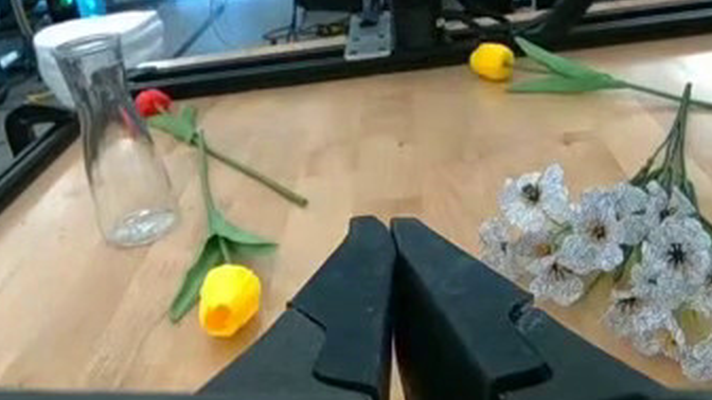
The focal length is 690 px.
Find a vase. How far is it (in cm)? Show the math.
Pixel: (119, 138)
Opposite edges: (92, 39), (145, 243)
Apparent span = sqrt((145 - 92)^2 + (243 - 39)^2) = 211 px
Real span: about 14.9 cm
Distance from the camera = focal length * real span / apparent span = 690 * 14.9 / 211 = 48.7 cm
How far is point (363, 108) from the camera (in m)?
0.679
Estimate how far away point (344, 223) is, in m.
0.473
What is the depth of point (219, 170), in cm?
59.4
